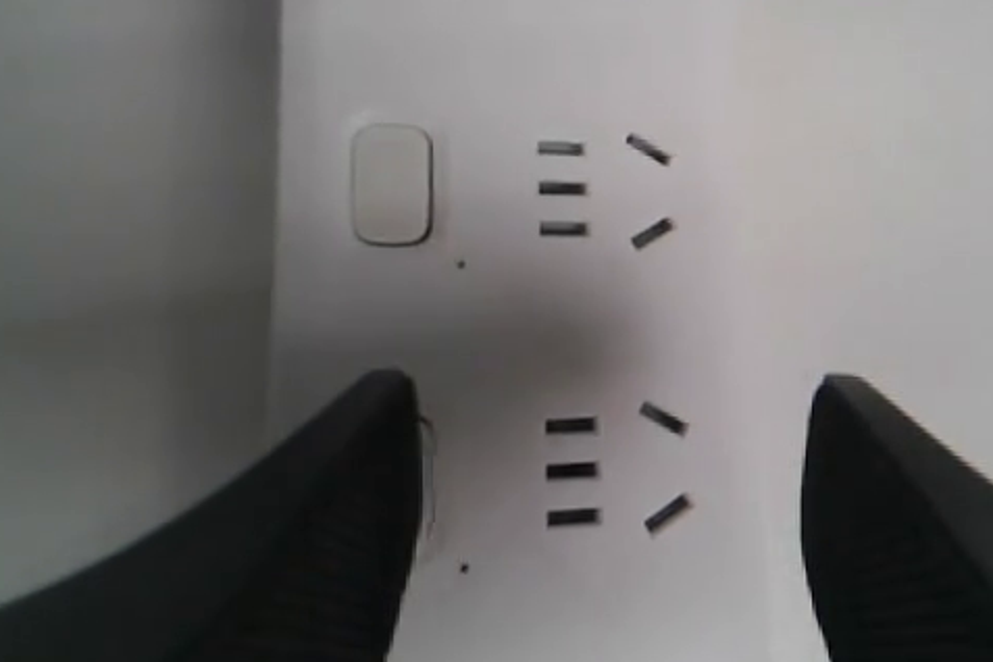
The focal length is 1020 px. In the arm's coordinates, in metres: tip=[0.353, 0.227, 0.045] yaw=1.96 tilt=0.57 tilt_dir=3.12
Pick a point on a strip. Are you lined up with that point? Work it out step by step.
Strip: pixel (679, 504)
Where the gripper would land: (554, 474)
Error right in the picture ~ 0.020 m
Error up in the picture ~ -0.005 m
Picture right, in the arm's axes = (cos(yaw), sin(yaw)) = (cos(1.96), sin(1.96)) = (-0.379, 0.925)
Picture up, in the arm's axes = (-sin(yaw), cos(yaw)) = (-0.925, -0.379)
Move = error right * picture right + error up * picture up = 0.020 * (-0.379, 0.925) + (-0.005) * (-0.925, -0.379) = (-0.003, 0.020) m
Target = tip + move = (0.353, 0.227) + (-0.003, 0.020) = (0.350, 0.247) m
Distance to move = sqrt((-0.003)**2 + 0.020**2) = 0.02022 m
Lined up (within 0.02 m)? 0.02022 >= 0.02, so no
